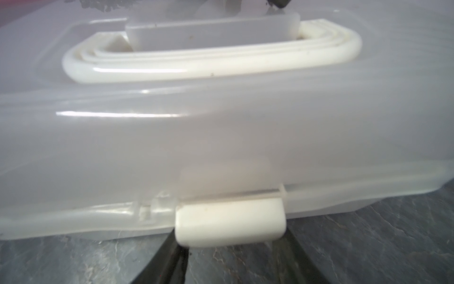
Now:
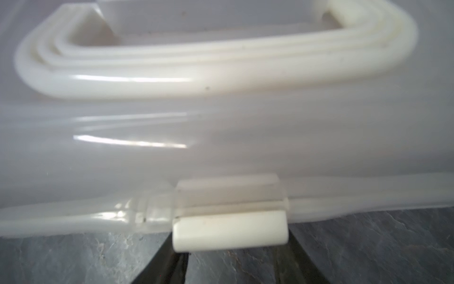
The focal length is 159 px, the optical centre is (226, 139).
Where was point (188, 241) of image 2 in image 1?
[190, 229]
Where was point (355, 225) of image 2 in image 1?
[356, 234]
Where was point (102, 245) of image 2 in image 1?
[91, 269]
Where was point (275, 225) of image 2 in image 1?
[273, 212]
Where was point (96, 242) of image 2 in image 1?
[84, 267]
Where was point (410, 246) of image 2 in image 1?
[414, 254]
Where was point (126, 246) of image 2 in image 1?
[118, 269]
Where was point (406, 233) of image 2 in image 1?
[407, 239]
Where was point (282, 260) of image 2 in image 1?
on the gripper
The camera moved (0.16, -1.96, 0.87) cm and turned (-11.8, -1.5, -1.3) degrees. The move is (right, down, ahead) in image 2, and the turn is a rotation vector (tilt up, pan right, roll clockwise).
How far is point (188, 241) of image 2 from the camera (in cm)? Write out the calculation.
Same point in image 1: (190, 229)
Lens distortion: small, but non-square pixels can throw off triangulation
Depth: about 6.6 cm
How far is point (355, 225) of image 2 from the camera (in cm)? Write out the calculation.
Same point in image 1: (356, 234)
Lens distortion: small, but non-square pixels can throw off triangulation
Depth: about 13.5 cm
